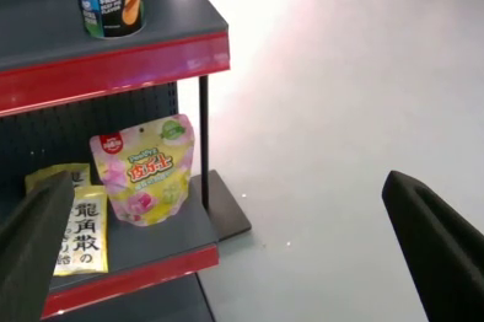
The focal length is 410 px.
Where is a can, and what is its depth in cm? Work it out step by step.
Pixel: (105, 9)
Endpoints: (81, 7), (143, 7)
Size in pixels = 143 - 81 = 62 px
Actual size ~ 6.1 cm
Distance from the camera = focal length * actual size / size in pixels = 410 * 6.1 / 62 = 40.3 cm
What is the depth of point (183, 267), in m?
0.775
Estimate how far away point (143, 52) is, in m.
0.417
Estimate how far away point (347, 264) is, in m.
1.397
